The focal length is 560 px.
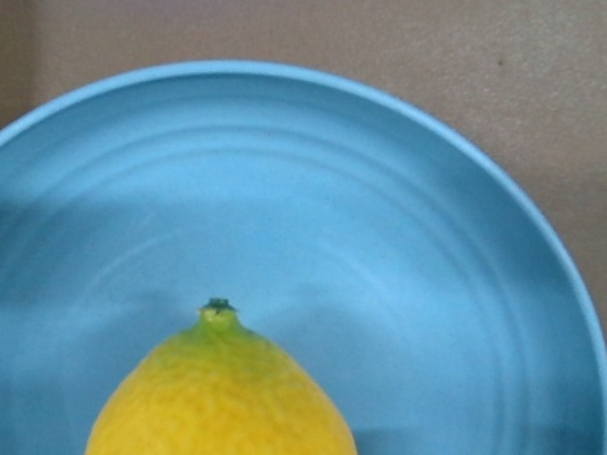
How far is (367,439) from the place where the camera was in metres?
0.164

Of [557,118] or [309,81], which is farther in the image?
[557,118]

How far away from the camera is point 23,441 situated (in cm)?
15.8

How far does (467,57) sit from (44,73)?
0.118m

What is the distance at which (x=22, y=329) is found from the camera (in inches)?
6.07

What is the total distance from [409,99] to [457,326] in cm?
6.5

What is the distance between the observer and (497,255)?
0.148 m

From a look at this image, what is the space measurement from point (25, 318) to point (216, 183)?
0.221 ft

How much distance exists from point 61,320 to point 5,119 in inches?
2.35

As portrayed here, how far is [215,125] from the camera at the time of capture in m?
0.145

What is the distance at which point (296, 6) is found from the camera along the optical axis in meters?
0.156

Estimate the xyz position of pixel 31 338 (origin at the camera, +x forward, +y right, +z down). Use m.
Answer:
(0.155, -0.079, 0.032)

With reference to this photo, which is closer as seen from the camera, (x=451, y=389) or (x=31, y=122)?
(x=31, y=122)

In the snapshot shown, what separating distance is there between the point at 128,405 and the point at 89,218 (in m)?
0.063

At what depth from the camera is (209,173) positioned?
0.151m

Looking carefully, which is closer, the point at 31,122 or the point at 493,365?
the point at 31,122

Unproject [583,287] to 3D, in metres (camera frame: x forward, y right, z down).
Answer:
(0.139, 0.068, 0.015)

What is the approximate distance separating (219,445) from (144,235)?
74 mm

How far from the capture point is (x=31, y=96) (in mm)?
156

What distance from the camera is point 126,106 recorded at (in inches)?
5.42

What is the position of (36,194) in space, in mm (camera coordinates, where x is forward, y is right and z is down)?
(145, -71, -9)
